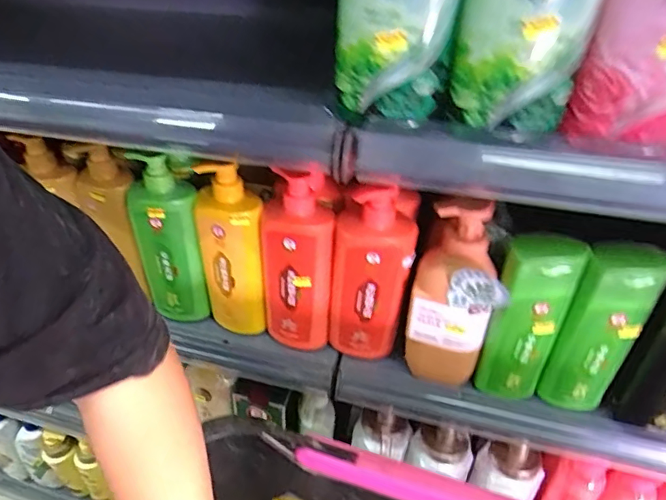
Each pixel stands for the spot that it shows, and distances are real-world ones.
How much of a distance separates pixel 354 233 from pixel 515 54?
0.237m

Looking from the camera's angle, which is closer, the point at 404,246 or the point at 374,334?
the point at 404,246

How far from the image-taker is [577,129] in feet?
1.343

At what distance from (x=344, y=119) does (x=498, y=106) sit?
0.127m

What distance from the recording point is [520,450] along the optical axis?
0.736 m

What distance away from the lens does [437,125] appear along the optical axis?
428mm

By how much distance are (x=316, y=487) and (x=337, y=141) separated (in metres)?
0.322

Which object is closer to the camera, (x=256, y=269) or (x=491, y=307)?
(x=491, y=307)

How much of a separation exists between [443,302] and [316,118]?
0.248 m

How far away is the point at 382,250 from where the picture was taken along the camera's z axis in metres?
0.544

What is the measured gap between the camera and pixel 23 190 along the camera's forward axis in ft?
0.828

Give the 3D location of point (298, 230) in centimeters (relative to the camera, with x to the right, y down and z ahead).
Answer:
(-3.9, -2.2, 55.8)

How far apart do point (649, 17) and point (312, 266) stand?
0.373 meters

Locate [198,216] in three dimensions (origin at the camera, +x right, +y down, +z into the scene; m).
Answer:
(-0.163, -0.041, 0.592)

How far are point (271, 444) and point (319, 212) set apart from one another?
0.256 meters

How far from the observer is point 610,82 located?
0.386 meters

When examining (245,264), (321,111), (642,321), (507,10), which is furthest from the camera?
(245,264)

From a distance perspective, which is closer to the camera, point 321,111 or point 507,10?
point 507,10

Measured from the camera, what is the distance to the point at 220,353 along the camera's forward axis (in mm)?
683

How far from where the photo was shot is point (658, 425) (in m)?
0.569

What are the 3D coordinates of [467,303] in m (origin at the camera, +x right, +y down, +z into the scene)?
(0.144, 0.058, 0.548)

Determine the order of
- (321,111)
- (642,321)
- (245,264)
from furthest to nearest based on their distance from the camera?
1. (245,264)
2. (642,321)
3. (321,111)

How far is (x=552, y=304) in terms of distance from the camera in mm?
531
